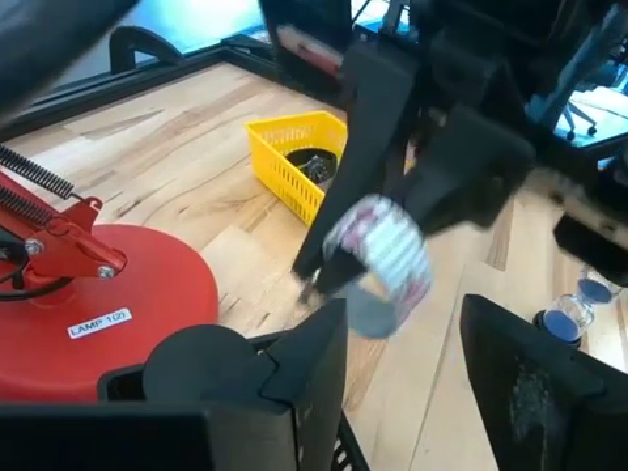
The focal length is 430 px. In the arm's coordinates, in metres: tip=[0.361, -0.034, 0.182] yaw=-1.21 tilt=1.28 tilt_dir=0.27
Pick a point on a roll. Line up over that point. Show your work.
Roll: pixel (377, 262)
Spot straight below the gripper: below the picture
Error right in the picture ≈ -0.008 m
Error up in the picture ≈ 0.021 m
Picture right, in the arm's axes = (cos(yaw), sin(yaw)) = (cos(-1.21), sin(-1.21)) = (0.353, -0.936)
Picture up, in the arm's axes = (-sin(yaw), cos(yaw)) = (0.936, 0.353)
Move = error right · picture right + error up · picture up = -0.008 · (0.353, -0.936) + 0.021 · (0.936, 0.353) = (0.017, 0.015) m
Target = tip + move = (0.361, -0.034) + (0.017, 0.015) = (0.378, -0.019) m
Distance to move = √(0.017² + 0.015²) = 0.023 m
Already lined up (within 0.02 m)? 0.023 ≥ 0.02, so no
